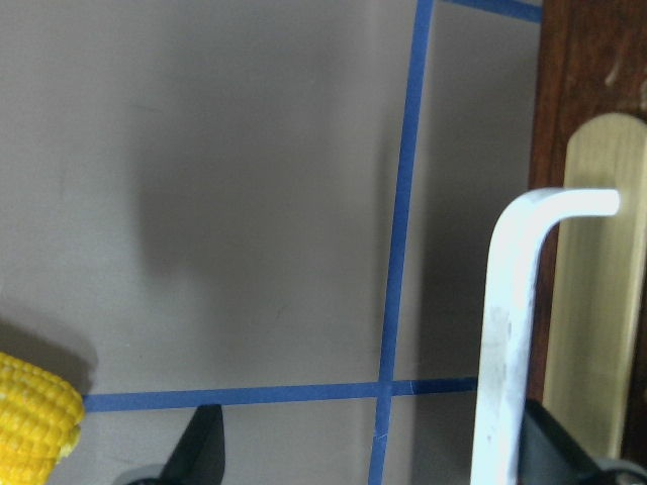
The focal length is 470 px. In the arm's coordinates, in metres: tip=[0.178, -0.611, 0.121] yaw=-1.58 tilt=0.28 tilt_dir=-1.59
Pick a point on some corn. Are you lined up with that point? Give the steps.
Corn: pixel (41, 408)
Where the gripper would land: (292, 320)
Gap right in the picture ~ -0.121 m
Gap up in the picture ~ -0.016 m
Picture right, in the arm's axes = (cos(yaw), sin(yaw)) = (cos(-1.58), sin(-1.58)) = (-0.009, -1.000)
Picture up, in the arm's axes = (-sin(yaw), cos(yaw)) = (1.000, -0.009)
Move = gap right * picture right + gap up * picture up = -0.121 * (-0.009, -1.000) + (-0.016) * (1.000, -0.009) = (-0.015, 0.121) m
Target = tip + move = (0.178, -0.611) + (-0.015, 0.121) = (0.163, -0.490) m
Distance to move = sqrt((-0.015)**2 + 0.121**2) = 0.122 m
Lined up (within 0.02 m)? 0.122 >= 0.02, so no
